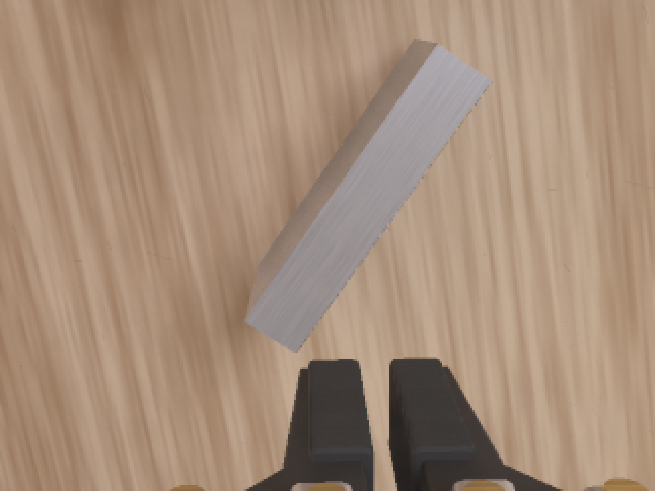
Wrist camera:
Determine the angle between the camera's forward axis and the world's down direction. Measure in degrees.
16

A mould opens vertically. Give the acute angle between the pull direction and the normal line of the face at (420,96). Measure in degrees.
1

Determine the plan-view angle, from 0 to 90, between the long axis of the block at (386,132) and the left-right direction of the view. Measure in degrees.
56

